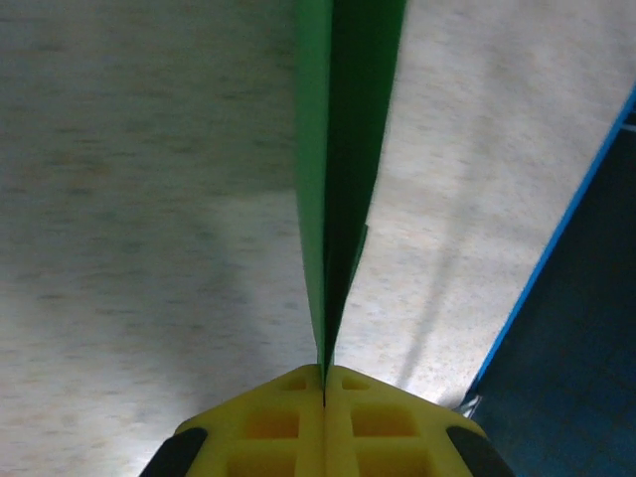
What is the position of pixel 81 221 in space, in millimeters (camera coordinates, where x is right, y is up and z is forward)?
(-69, 6, 111)

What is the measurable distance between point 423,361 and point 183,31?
302 mm

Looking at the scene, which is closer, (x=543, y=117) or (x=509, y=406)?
(x=543, y=117)

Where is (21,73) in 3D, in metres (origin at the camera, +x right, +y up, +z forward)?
(-0.069, 0.039, 0.089)

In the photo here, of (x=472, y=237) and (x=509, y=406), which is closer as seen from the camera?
(x=472, y=237)

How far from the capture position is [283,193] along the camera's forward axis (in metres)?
0.155

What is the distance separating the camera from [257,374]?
0.635ft

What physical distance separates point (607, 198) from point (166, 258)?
488 millimetres

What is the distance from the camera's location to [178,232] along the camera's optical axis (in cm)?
13.2

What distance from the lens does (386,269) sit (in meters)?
0.228

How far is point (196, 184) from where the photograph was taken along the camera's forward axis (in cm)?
12.9

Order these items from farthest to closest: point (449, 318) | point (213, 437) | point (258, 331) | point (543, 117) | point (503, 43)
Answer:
point (449, 318) > point (543, 117) > point (503, 43) > point (258, 331) > point (213, 437)

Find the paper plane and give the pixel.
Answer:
(343, 149)

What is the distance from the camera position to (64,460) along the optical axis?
0.142 metres

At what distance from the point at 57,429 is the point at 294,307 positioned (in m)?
0.103

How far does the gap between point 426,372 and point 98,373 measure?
0.925 feet

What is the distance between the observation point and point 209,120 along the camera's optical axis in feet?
0.403

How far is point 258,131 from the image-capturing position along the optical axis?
13.6cm
